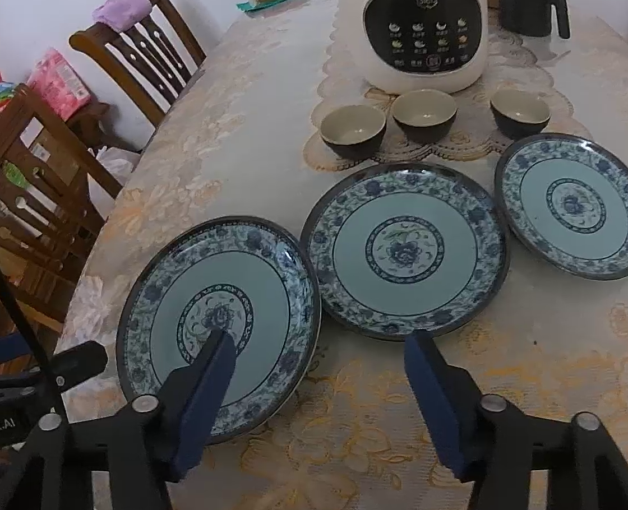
camera to the spot at pixel (366, 306) distance pls
Tell me briefly.
Answer:
Close to 225 mm.
Is distance camera to the spot at pixel (246, 509) smaller than 400 mm? Answer yes or no.
Answer:
yes
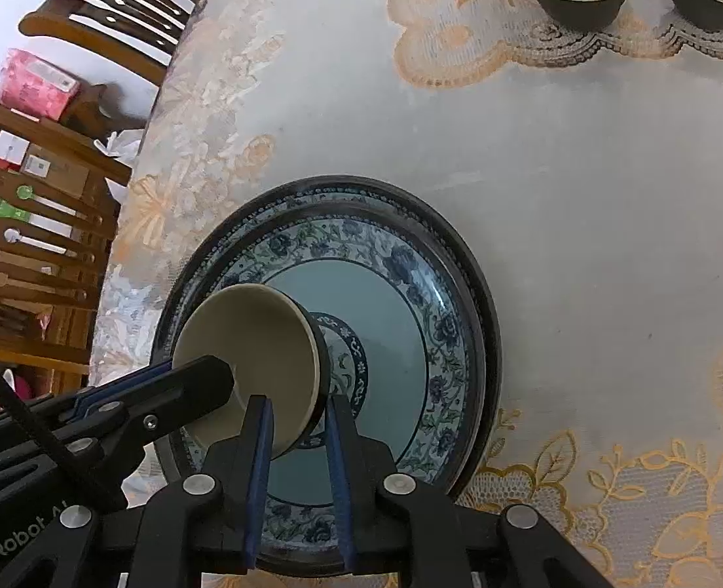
camera to the spot at pixel (55, 381) distance pls
Tell me briefly.
Answer:
Close to 1012 mm.
Is distance camera to the spot at pixel (579, 276) smaller than 200 mm? Answer yes or no.
Answer:
yes
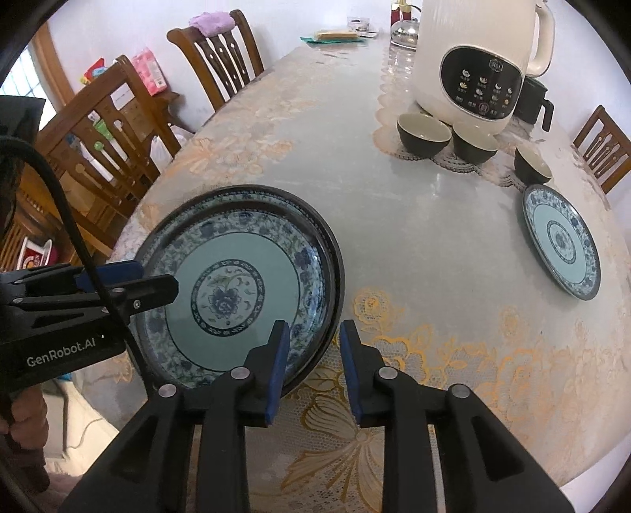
camera to the spot at pixel (438, 154) distance pls
Tell me briefly.
Answer:
Close to 233 mm.
Is distance camera to the spot at pixel (181, 123) smaller than 2300 mm? Answer yes or no.
Answer:
yes
